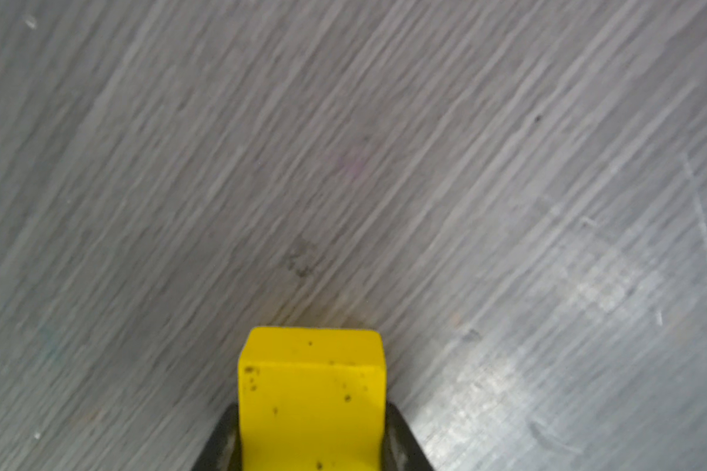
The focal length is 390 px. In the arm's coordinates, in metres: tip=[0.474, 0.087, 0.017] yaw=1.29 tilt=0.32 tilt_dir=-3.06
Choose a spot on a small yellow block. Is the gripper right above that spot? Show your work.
Small yellow block: at (310, 392)
Spot straight below the gripper: (323, 422)
Gap right in the picture ≈ -0.001 m
Gap up in the picture ≈ 0.017 m
Picture right, in the arm's axes = (cos(yaw), sin(yaw)) = (cos(1.29), sin(1.29)) = (0.277, 0.961)
Picture up, in the arm's axes = (-sin(yaw), cos(yaw)) = (-0.961, 0.277)
Move = gap right · picture right + gap up · picture up = -0.001 · (0.277, 0.961) + 0.017 · (-0.961, 0.277) = (-0.017, 0.004) m
Goal = tip + move = (0.474, 0.087) + (-0.017, 0.004) = (0.457, 0.091) m
Length of the move = √((-0.017)² + 0.004²) = 0.017 m
Lined up (within 0.02 m)? 0.017 < 0.02, so yes
